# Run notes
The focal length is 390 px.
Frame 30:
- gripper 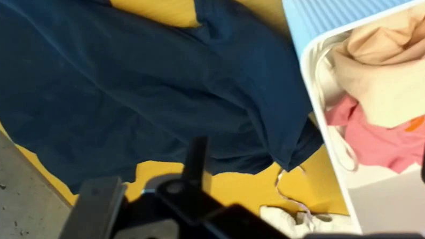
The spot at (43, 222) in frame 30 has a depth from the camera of 56 cm.
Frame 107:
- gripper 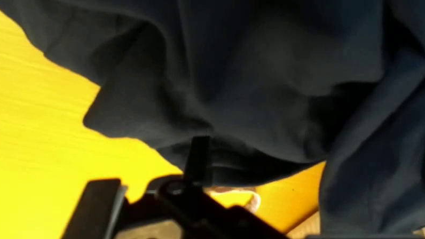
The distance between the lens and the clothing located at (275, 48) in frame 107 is 14 cm.
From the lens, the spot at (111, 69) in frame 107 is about 15 cm away.
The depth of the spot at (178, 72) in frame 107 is 14 cm.
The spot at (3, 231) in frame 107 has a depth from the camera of 27 cm.
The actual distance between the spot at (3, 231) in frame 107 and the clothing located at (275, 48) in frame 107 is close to 23 cm.
